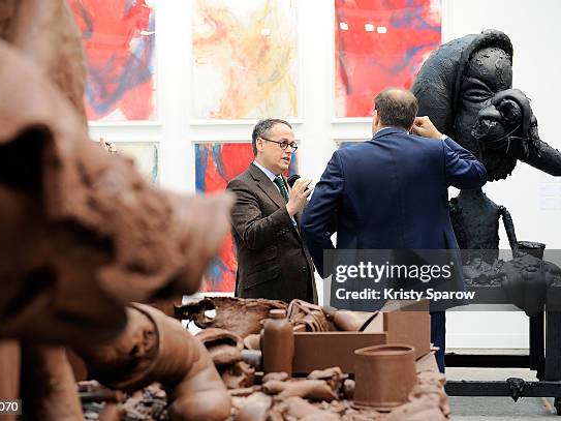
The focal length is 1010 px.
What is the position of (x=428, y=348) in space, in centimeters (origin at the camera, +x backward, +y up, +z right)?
(-365, -49, 53)

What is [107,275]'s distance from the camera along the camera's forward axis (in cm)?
120

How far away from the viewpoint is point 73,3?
28.8 feet

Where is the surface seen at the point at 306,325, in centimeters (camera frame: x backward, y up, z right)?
(-357, -40, 9)

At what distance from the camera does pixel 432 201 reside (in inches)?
191

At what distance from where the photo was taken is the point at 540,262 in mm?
6461

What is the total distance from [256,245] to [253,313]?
5.05 ft

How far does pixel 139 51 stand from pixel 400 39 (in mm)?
2281

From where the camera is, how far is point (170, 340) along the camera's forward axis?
2.38 meters

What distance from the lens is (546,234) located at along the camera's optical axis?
29.8 ft

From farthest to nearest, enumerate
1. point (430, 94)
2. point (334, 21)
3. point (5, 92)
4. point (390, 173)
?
point (334, 21), point (430, 94), point (390, 173), point (5, 92)

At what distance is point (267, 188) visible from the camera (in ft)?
18.3

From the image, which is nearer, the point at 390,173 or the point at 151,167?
the point at 390,173

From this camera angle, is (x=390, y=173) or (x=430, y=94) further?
(x=430, y=94)

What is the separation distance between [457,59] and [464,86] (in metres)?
0.18

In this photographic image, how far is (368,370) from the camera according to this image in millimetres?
2888

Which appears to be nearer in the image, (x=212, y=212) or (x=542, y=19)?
(x=212, y=212)

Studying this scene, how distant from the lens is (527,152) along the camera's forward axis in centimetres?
650

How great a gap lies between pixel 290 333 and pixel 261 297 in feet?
7.36

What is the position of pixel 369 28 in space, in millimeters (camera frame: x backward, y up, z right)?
(-8910, 1595, 779)

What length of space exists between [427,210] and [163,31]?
15.0ft

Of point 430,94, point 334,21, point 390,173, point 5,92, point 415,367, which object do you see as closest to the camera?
point 5,92

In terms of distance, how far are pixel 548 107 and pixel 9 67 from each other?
8.31m
